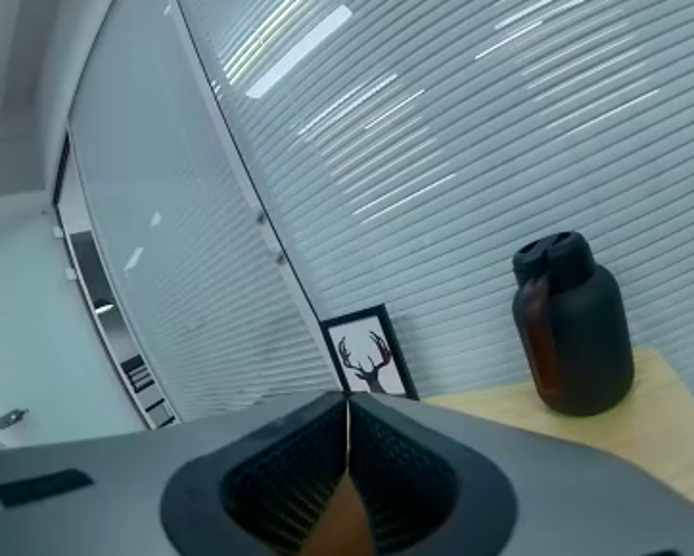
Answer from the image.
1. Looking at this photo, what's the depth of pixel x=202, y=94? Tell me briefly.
Around 57.2 cm.
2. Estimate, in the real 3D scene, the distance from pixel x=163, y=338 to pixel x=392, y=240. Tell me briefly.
Roughly 102.2 cm in a straight line.
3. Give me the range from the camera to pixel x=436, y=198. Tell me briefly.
About 44.6 cm.
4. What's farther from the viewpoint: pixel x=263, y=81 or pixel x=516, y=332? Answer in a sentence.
Pixel x=263, y=81 is further.
